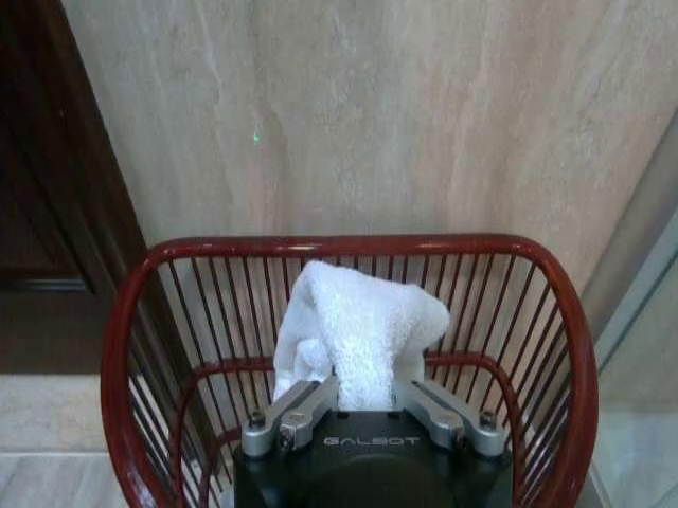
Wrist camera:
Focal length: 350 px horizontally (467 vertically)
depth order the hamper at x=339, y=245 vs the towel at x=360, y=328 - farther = The hamper
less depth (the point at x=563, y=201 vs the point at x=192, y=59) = The point at x=192, y=59
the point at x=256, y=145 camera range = 30cm
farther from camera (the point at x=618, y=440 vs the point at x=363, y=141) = The point at x=618, y=440
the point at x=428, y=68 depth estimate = 27cm
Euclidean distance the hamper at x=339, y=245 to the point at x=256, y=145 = 10cm
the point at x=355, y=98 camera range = 28cm
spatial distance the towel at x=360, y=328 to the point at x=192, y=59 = 21cm
